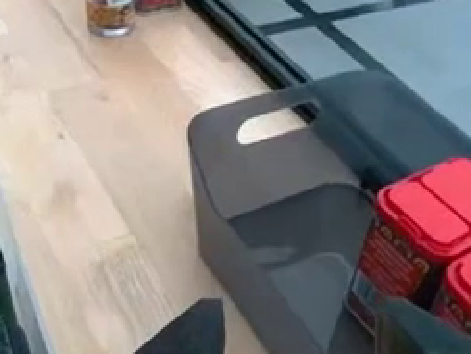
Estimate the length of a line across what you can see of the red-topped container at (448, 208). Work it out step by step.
Real size ≈ 4.6 cm
Edge pixels: (378, 194), (445, 266)
Size in pixels = √((445 − 378)² + (266 − 194)²) = 98 px
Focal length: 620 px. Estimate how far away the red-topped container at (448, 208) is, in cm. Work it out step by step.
Depth = focal length × real size / size in pixels = 620 × 4.6 / 98 = 29.1 cm
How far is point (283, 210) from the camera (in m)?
0.401
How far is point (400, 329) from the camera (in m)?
0.091
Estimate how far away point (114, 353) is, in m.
0.317
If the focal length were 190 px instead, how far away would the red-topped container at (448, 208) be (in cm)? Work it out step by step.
Depth = focal length × real size / size in pixels = 190 × 4.6 / 98 = 8.9 cm
